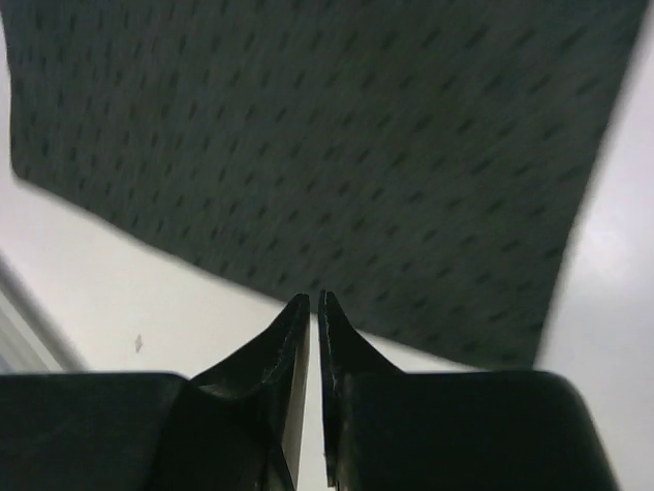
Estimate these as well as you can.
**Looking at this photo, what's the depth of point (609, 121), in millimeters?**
189 mm, roughly.

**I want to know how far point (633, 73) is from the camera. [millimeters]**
Estimated at 182 mm.

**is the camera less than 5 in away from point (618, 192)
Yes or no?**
no

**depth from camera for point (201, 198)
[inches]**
About 10.9 in.

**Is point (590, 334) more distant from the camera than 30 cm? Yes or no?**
no

